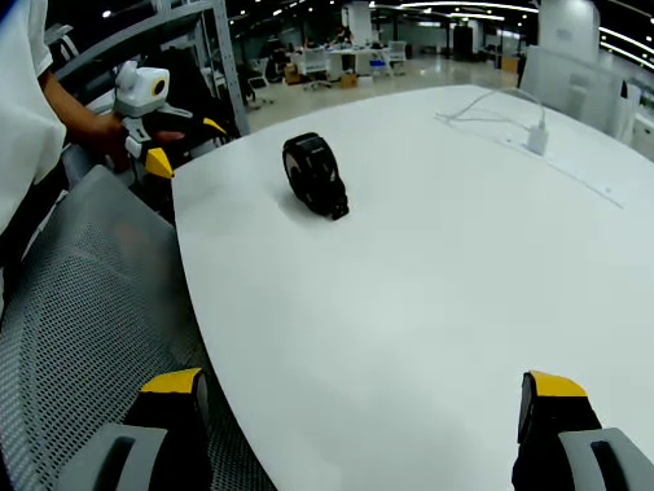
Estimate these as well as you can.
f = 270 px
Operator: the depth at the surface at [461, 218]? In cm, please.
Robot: Roughly 26.7cm.
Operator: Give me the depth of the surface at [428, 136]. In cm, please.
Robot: Roughly 42.1cm from the viewpoint.
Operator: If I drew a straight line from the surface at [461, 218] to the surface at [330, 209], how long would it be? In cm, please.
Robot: approx 14.6cm
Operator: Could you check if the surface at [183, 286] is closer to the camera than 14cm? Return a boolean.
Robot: false
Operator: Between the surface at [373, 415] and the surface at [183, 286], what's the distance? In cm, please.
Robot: 27.3cm
